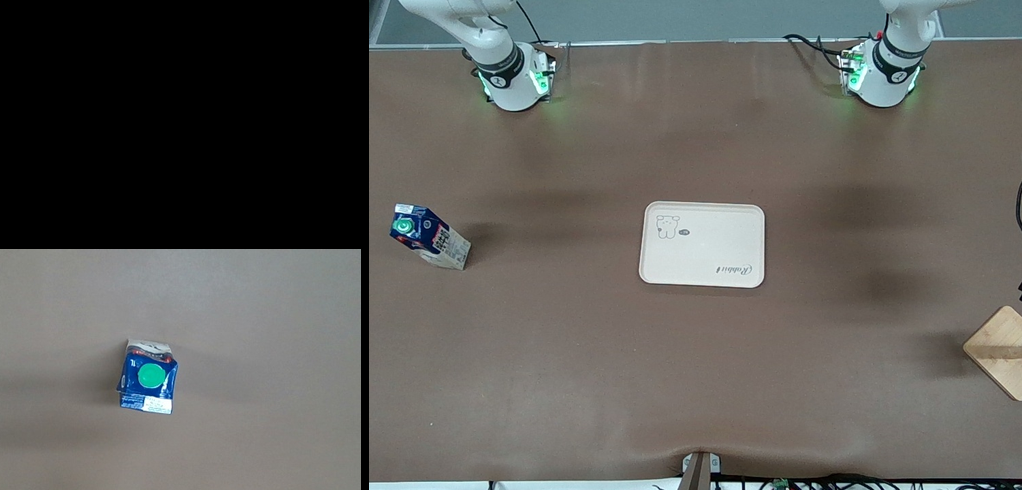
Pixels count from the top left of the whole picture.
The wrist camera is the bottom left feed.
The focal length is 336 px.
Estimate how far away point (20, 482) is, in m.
0.687
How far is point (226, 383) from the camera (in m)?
0.649
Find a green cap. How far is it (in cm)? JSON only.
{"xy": [151, 377], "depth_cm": 43.8}
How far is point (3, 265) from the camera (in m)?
0.585
